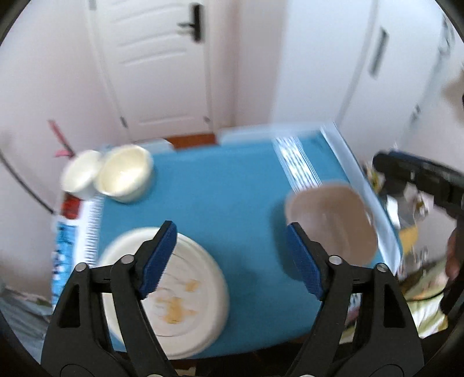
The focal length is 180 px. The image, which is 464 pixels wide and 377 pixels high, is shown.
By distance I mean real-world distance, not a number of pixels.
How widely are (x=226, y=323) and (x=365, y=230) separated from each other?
0.905 ft

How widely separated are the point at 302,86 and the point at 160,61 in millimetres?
893

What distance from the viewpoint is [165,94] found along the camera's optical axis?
104.4 centimetres

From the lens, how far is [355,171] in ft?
1.027

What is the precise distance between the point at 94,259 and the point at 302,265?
354mm

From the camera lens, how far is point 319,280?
63mm

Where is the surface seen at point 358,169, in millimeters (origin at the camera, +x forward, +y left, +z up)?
(306, -268, 29)

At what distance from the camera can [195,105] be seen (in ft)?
3.816

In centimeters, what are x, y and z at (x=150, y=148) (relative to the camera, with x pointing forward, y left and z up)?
(37.0, 18.4, 7.8)

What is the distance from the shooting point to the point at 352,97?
1.573 ft

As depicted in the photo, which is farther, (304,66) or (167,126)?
(167,126)

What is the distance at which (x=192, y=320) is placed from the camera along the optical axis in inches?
7.92

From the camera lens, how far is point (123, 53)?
2.347 ft

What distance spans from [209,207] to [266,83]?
1.408ft

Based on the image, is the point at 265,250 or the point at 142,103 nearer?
the point at 265,250

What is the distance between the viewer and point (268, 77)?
467 mm

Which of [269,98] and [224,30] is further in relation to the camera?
[224,30]

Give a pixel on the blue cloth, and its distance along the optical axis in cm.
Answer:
(217, 197), 34.5 cm
